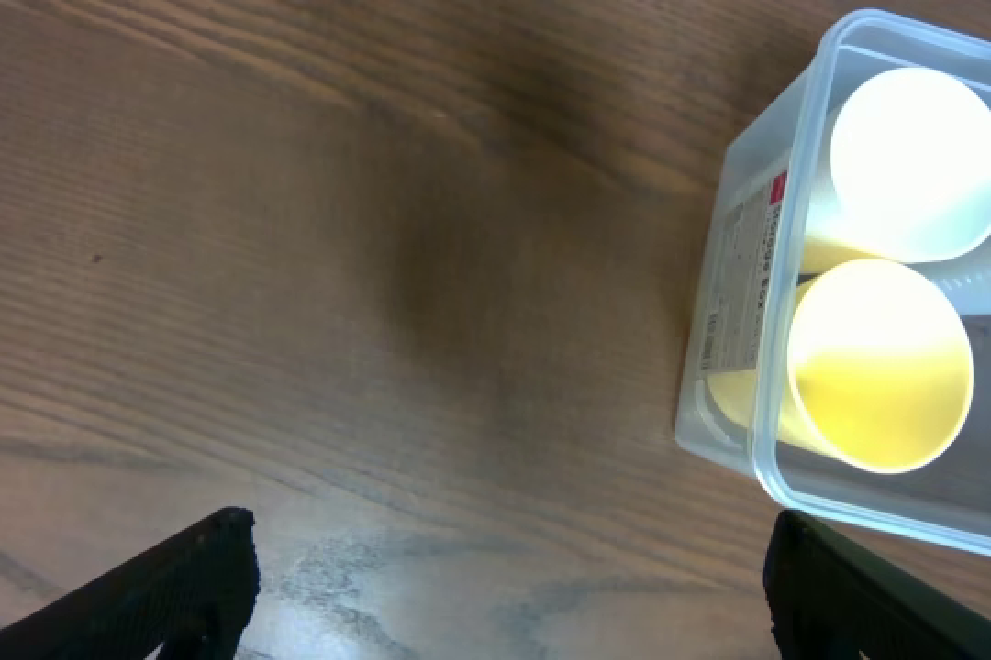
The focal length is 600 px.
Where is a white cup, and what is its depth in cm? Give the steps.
Pixel: (909, 198)
Edge pixels: (905, 68), (905, 261)
Apparent size = 261 - 68 = 193 px
Actual size ≈ 7.5 cm
Depth = focal length · actual size / apparent size = 600 · 7.5 / 193 = 23.3 cm
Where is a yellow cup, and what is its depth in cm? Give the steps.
Pixel: (876, 402)
Edge pixels: (867, 469), (893, 263)
Apparent size = √((893 - 867)² + (469 - 263)²) = 208 px
Actual size ≈ 7.7 cm
Depth = focal length · actual size / apparent size = 600 · 7.7 / 208 = 22.2 cm
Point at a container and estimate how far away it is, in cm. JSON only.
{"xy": [990, 503], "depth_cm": 31.1}
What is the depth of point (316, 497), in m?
0.27
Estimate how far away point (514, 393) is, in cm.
28.4
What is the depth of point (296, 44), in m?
0.29
